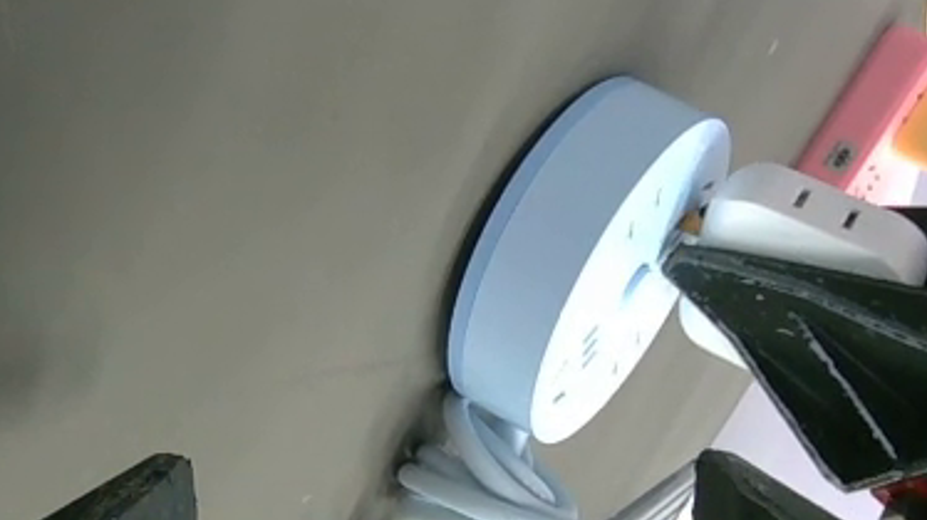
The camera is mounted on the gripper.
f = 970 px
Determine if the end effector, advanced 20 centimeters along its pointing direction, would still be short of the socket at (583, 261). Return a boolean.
False
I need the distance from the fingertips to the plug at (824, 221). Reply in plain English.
Approximately 14.0 centimeters.
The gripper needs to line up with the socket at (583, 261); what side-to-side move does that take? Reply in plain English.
3.3 centimeters right, more or less.
